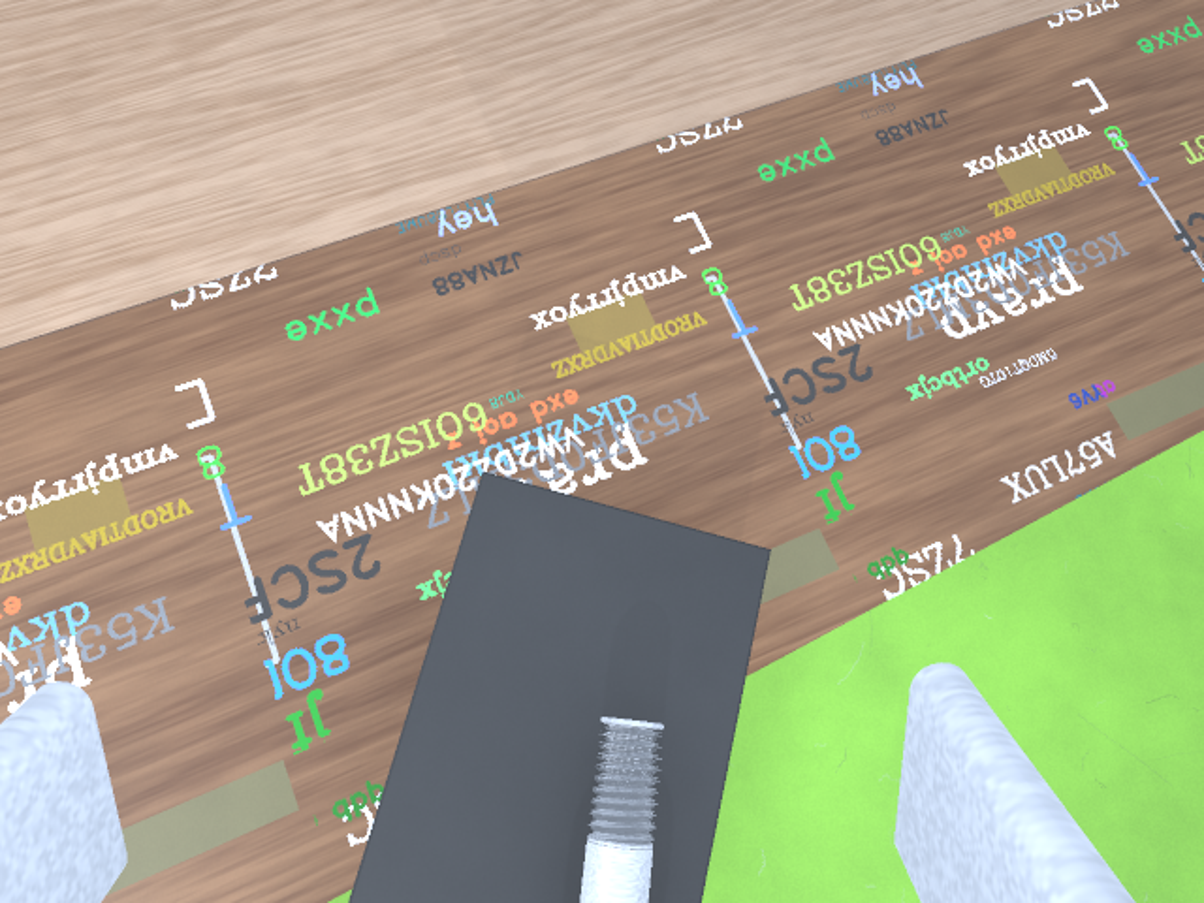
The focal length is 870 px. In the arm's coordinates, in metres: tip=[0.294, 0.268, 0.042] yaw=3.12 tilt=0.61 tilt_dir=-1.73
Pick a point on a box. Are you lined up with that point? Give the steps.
Box: at (538, 691)
Spot straight below the gripper: (514, 738)
Error right in the image ≈ 0.006 m
Error up in the image ≈ 0.011 m
Image right, in the arm's axes = (cos(yaw), sin(yaw)) = (cos(3.12), sin(3.12)) = (-1.000, 0.022)
Image up, in the arm's axes = (-sin(yaw), cos(yaw)) = (-0.022, -1.000)
Move = error right × image right + error up × image up = 0.006 × (-1.000, 0.022) + 0.011 × (-0.022, -1.000) = (-0.006, -0.011) m
New position = tip + move = (0.294, 0.268) + (-0.006, -0.011) = (0.288, 0.257) m
Distance to move = √((-0.006)² + (-0.011)²) = 0.013 m
Lined up (within 0.02 m)? 0.013 < 0.02, so yes
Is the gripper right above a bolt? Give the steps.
Bolt: at (621, 817)
Spot straight below the gripper: (514, 738)
Error right in the image ≈ 0.024 m
Error up in the image ≈ -0.016 m
Image right, in the arm's axes = (cos(yaw), sin(yaw)) = (cos(3.12), sin(3.12)) = (-1.000, 0.022)
Image up, in the arm's axes = (-sin(yaw), cos(yaw)) = (-0.022, -1.000)
Move = error right × image right + error up × image up = 0.024 × (-1.000, 0.022) + (-0.016) × (-0.022, -1.000) = (-0.024, 0.017) m
New position = tip + move = (0.294, 0.268) + (-0.024, 0.017) = (0.270, 0.285) m
Distance to move = √((-0.024)² + 0.017²) = 0.029 m
Lined up (within 0.02 m)? 0.029 ≥ 0.02, so no
